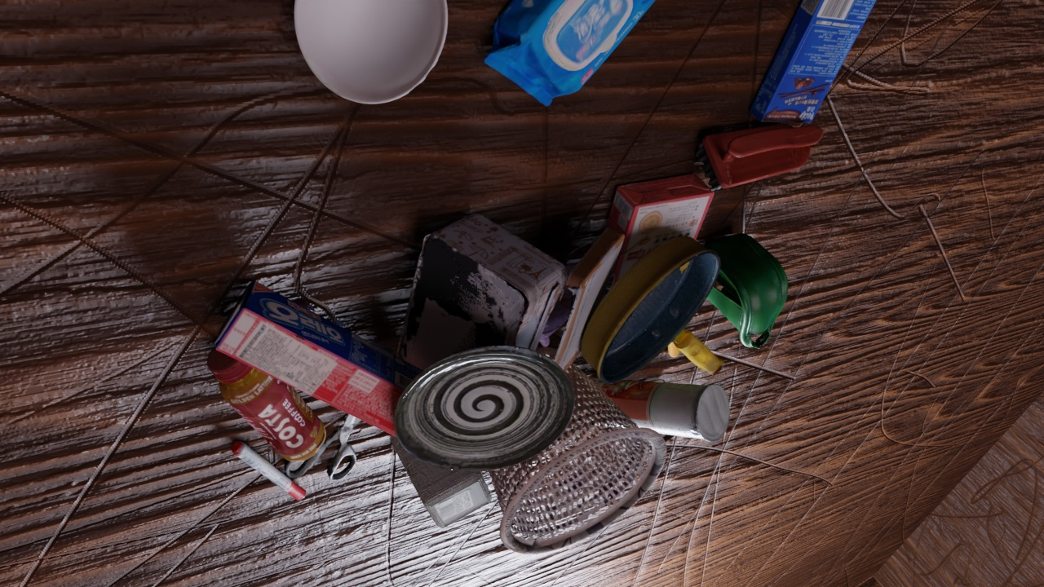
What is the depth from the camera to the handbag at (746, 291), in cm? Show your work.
Edges: (747, 234), (747, 347)
Physical span across the view ≈ 14.8 cm
Apparent span = 347 - 234 = 113 px
Focal length ≈ 750 px
Depth = focal length × physical span / apparent span = 750 × 14.8 / 113 = 98.2 cm
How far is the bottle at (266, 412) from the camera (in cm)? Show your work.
Edges: (213, 349), (314, 453)
Physical span across the view ≈ 15.0 cm
Apparent span = √((314 - 213)² + (453 - 349)²) = 145 px
Depth = focal length × physical span / apparent span = 750 × 15.0 / 145 = 77.6 cm
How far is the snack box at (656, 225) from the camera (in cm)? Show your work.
Edges: (701, 178), (614, 283)
Physical span across the view ≈ 16.2 cm
Apparent span = √((701 - 614)² + (283 - 178)²) = 136 px
Depth = focal length × physical span / apparent span = 750 × 16.2 / 136 = 89.3 cm
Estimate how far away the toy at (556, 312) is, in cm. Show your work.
Edges: (581, 264), (538, 347)
Physical span across the view ≈ 11.3 cm
Apparent span = √((581 - 538)² + (347 - 264)²) = 93 px
Depth = focal length × physical span / apparent span = 750 × 11.3 / 93 = 91.1 cm
